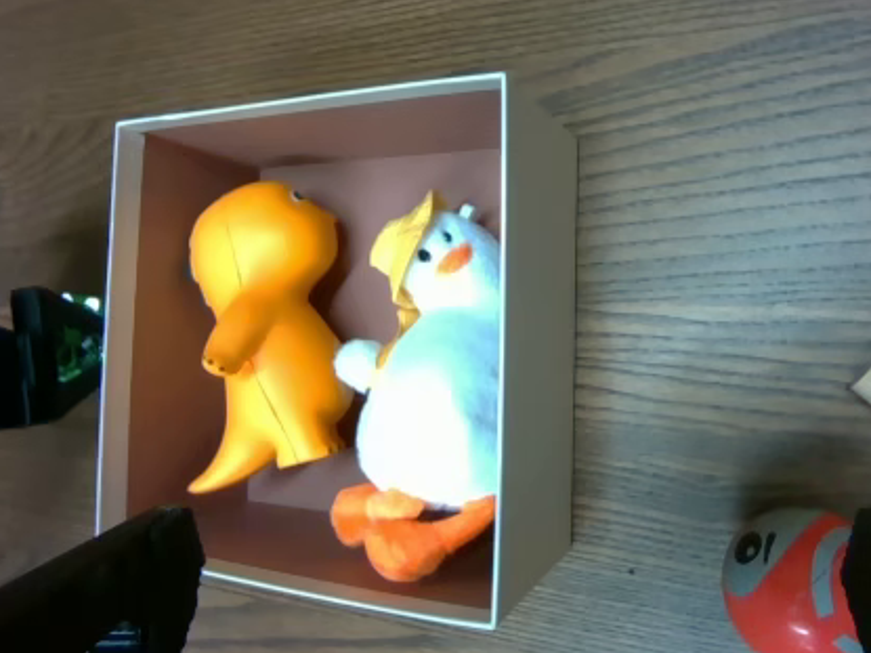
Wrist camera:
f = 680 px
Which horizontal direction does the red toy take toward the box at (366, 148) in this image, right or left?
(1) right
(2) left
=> (2) left
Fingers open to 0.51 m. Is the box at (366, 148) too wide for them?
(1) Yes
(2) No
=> (2) No
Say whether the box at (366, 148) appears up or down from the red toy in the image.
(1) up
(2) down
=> (1) up
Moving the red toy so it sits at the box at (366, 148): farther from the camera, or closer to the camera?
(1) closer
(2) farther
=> (2) farther
